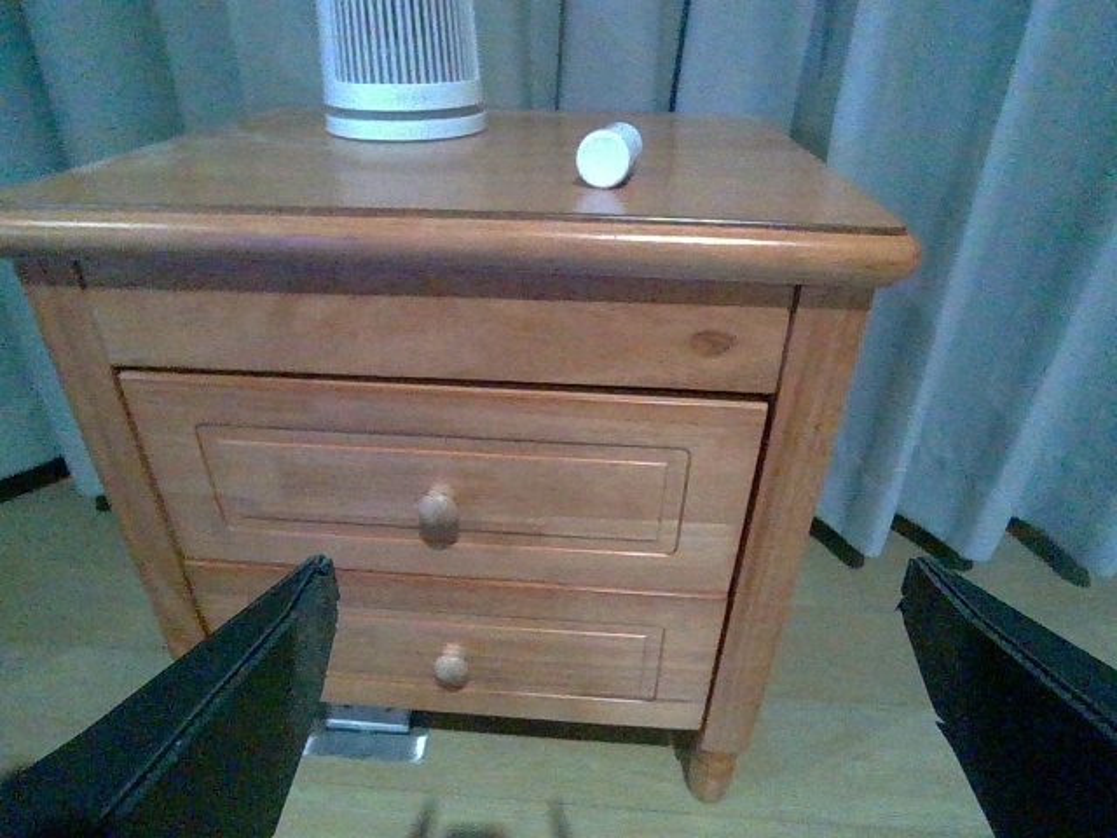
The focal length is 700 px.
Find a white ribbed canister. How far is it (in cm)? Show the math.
Position in the image: (400, 67)
Edge pixels: (322, 73), (478, 65)
Size in pixels = sqrt((478 - 322)^2 + (73 - 65)^2) = 156 px
Physical size: about 12.1 cm
Distance from the camera = focal length * physical size / size in pixels = 700 * 12.1 / 156 = 54.3 cm
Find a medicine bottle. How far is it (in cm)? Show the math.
Position in the image: (608, 154)
Edge pixels: (582, 141), (632, 166)
Size in pixels = sqrt((632 - 582)^2 + (166 - 141)^2) = 56 px
Physical size: about 3.1 cm
Distance from the camera = focal length * physical size / size in pixels = 700 * 3.1 / 56 = 38.8 cm
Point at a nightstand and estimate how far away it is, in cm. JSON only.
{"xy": [524, 245], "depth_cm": 33.5}
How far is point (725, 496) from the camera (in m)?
0.424
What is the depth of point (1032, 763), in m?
0.077
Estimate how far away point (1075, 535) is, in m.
0.841
